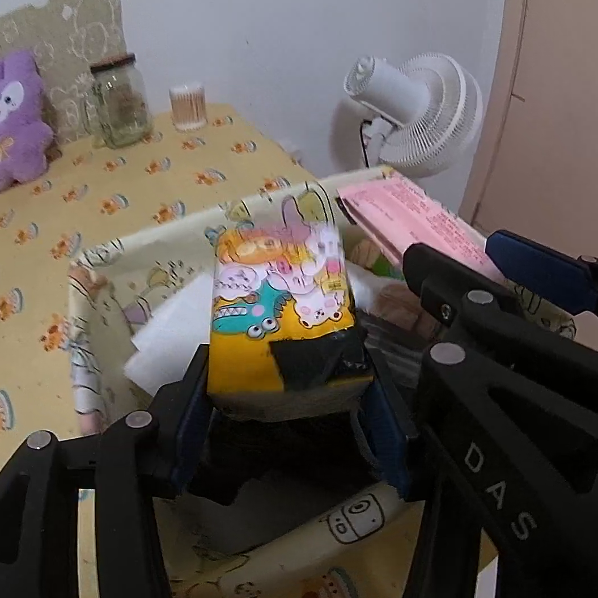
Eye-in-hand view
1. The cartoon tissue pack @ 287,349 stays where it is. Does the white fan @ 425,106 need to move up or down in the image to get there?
down
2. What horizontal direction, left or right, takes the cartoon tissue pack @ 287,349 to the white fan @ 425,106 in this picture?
right
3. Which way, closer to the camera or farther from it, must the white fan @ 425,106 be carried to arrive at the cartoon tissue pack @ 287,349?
closer
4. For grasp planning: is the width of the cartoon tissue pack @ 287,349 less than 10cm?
Yes.
